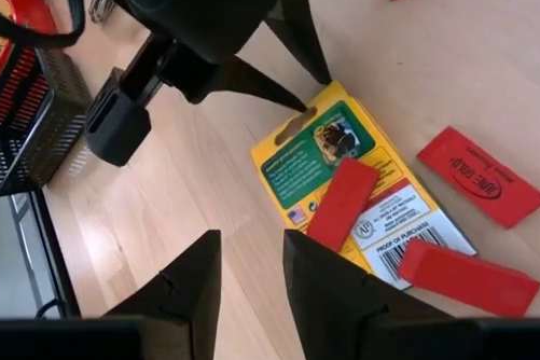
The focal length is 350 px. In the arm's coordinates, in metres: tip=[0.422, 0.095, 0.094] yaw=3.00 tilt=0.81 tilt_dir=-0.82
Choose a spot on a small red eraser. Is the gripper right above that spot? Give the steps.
Small red eraser: at (469, 279)
Going straight down, the gripper lands at: (350, 238)
Offset right in the image ~ 0.048 m
Offset up in the image ~ -0.016 m
Image right, in the arm's axes = (cos(yaw), sin(yaw)) = (cos(3.00), sin(3.00)) = (-0.990, 0.141)
Image up, in the arm's axes = (-sin(yaw), cos(yaw)) = (-0.141, -0.990)
Move = offset right * image right + offset up * image up = 0.048 * (-0.990, 0.141) + (-0.016) * (-0.141, -0.990) = (-0.045, 0.023) m
Goal = tip + move = (0.422, 0.095) + (-0.045, 0.023) = (0.377, 0.118) m
Distance to move = sqrt((-0.045)**2 + 0.023**2) = 0.051 m
Lined up (within 0.02 m)? 0.051 >= 0.02, so no
